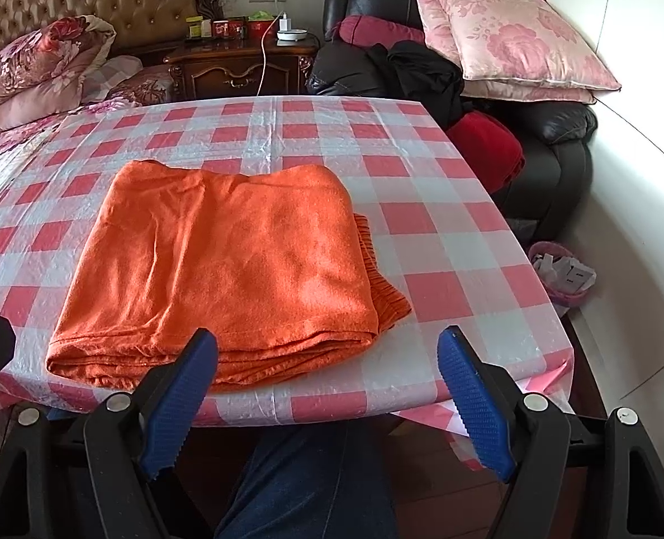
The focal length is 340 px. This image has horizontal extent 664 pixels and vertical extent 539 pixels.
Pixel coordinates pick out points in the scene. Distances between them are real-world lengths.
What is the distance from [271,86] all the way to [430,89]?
639 millimetres

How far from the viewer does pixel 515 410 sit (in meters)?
0.07

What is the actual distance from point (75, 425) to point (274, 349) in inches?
6.82

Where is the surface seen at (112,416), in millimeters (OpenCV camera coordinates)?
(-54, 37, 67)

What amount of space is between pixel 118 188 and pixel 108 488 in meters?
0.37

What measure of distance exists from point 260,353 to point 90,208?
0.33 m

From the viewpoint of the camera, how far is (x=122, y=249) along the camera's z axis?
295mm

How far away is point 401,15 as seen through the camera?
38.54 inches

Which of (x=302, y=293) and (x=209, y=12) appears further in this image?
(x=209, y=12)

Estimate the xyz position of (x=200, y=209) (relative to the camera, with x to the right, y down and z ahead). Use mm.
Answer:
(-133, -60, 329)

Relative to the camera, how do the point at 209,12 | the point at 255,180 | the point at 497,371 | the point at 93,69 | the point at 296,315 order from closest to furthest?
1. the point at 497,371
2. the point at 296,315
3. the point at 255,180
4. the point at 93,69
5. the point at 209,12

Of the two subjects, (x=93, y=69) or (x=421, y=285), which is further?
(x=93, y=69)

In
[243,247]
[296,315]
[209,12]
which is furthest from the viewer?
[209,12]

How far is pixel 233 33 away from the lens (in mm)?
1130

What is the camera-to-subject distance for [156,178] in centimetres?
34.0

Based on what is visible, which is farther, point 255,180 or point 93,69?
point 93,69

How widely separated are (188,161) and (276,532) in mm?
464

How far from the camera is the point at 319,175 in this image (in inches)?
13.60

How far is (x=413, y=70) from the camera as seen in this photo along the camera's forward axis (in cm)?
78.8

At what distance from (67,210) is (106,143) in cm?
19.5

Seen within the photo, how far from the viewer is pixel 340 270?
274 millimetres

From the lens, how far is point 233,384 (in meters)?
0.24

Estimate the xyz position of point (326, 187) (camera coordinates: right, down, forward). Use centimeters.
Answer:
(-0.5, -8.1, 33.4)
